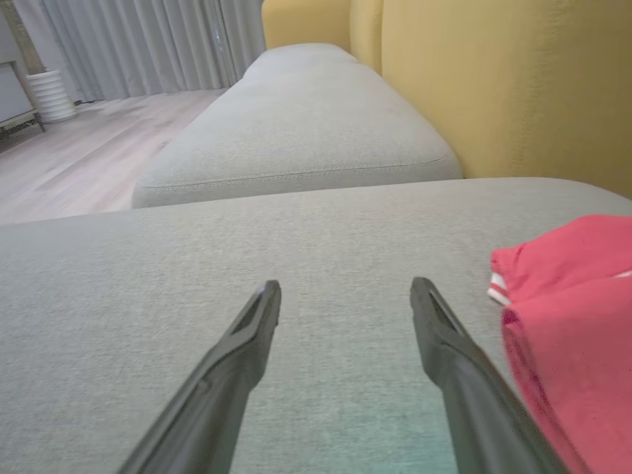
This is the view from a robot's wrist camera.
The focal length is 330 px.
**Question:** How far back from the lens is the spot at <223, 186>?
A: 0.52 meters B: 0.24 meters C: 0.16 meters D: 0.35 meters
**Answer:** A

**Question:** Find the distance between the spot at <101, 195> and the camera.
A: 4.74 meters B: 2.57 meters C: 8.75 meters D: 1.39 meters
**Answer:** D

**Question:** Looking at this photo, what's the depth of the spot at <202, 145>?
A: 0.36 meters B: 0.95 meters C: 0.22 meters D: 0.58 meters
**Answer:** D

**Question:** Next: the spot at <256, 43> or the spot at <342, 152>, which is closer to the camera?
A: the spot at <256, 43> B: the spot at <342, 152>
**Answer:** B

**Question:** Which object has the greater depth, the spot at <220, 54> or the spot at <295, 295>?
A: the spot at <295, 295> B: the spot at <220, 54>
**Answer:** B

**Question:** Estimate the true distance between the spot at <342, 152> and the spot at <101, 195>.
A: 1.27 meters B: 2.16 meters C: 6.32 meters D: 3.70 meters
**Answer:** A

